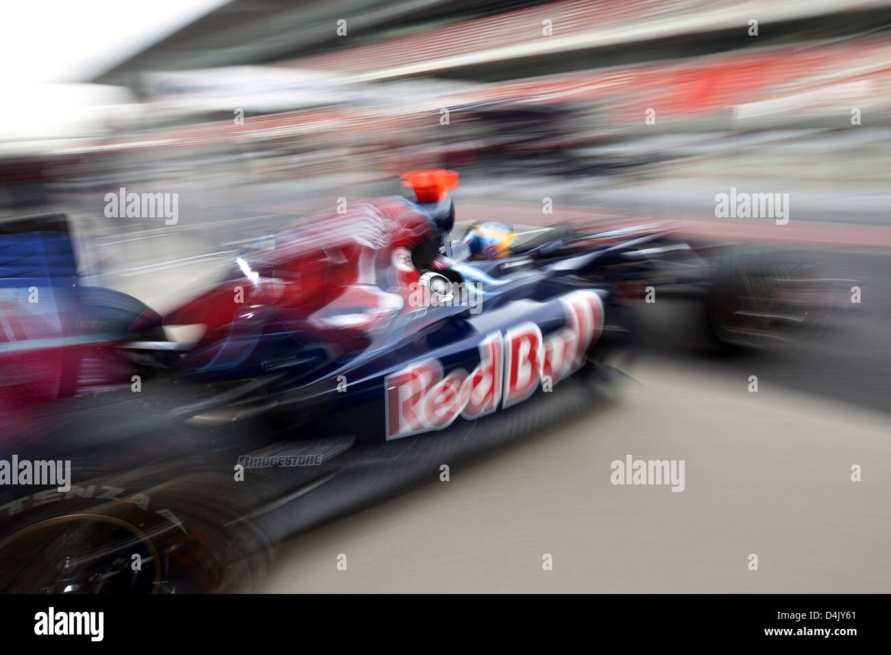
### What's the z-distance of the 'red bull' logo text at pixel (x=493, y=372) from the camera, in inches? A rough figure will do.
142 in

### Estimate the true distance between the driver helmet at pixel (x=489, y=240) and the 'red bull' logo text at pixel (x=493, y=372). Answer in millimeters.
1081 mm

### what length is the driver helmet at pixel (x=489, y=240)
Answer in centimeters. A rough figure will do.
29 cm

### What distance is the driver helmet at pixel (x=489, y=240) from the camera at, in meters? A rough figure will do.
4.48 m

